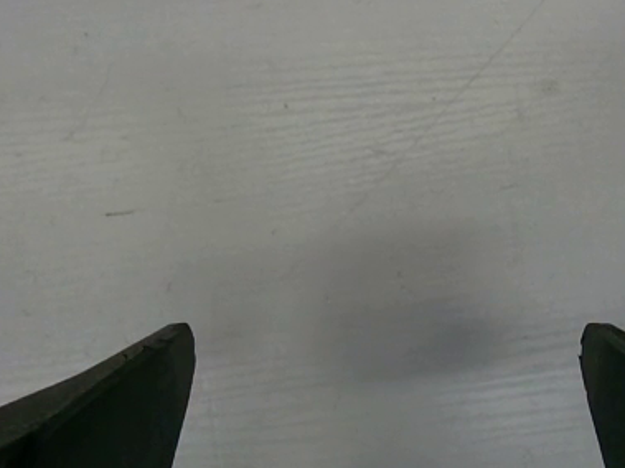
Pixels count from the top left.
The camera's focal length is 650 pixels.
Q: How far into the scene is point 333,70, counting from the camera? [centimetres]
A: 21.1 cm
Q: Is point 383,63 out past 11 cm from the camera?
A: yes
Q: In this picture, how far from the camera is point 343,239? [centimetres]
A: 21.4 cm
